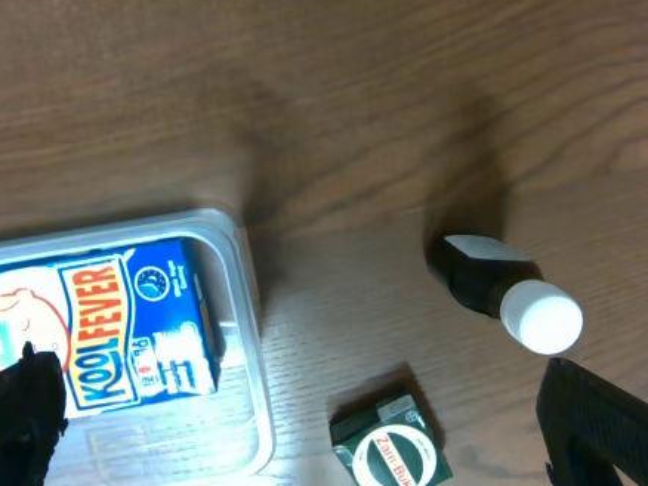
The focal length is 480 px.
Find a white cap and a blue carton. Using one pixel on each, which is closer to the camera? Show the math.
White cap: pixel (539, 313), depth ≈ 21.0 cm
Blue carton: pixel (102, 306), depth ≈ 28.8 cm
Comparison: 21.0 < 28.8
Closer to the camera: white cap
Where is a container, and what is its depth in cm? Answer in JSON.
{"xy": [194, 440], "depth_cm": 34.2}
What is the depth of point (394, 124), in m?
0.303
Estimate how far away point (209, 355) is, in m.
0.296
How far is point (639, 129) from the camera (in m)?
0.306
